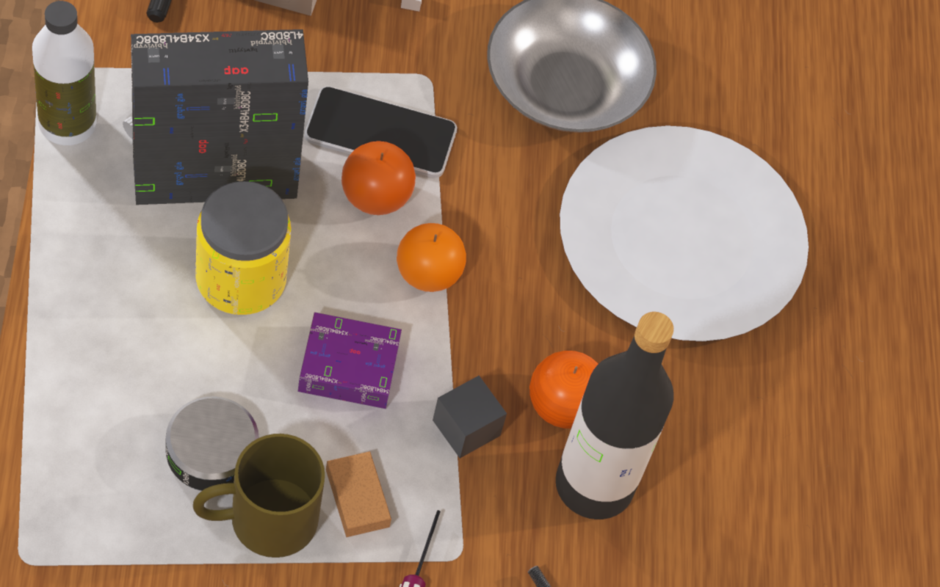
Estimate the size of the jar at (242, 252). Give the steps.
Real span ≈ 13.3 cm
Opposite edges: (240, 314), (245, 181)
Span in pixels = √((245 − 240)² + (314 − 181)²) = 133 px
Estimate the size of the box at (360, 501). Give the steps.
Real span ≈ 7.4 cm
Opposite edges: (347, 456), (369, 531)
Span in pixels = √((369 − 347)² + (531 − 456)²) = 78 px
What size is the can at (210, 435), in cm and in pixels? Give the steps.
Real span ≈ 8.8 cm
Opposite edges: (184, 483), (230, 400)
Span in pixels = √((230 − 184)² + (483 − 400)²) = 95 px
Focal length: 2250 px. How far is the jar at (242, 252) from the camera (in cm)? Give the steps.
Distance = focal length × real span / span in pixels = 2250 × 13.3 / 133 = 225.0 cm
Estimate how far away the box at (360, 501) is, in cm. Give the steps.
Distance = focal length × real span / span in pixels = 2250 × 7.4 / 78 = 213.5 cm
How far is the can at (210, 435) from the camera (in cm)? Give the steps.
Distance = focal length × real span / span in pixels = 2250 × 8.8 / 95 = 208.4 cm
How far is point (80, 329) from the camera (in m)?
2.130
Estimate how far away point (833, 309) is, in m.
2.244
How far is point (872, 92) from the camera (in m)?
2.388
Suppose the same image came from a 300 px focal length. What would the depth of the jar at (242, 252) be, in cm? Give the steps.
Distance = focal length × real span / span in pixels = 300 × 13.3 / 133 = 30.0 cm
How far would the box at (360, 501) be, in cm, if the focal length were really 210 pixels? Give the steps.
Distance = focal length × real span / span in pixels = 210 × 7.4 / 78 = 19.9 cm
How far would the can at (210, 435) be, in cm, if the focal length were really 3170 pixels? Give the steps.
Distance = focal length × real span / span in pixels = 3170 × 8.8 / 95 = 293.6 cm
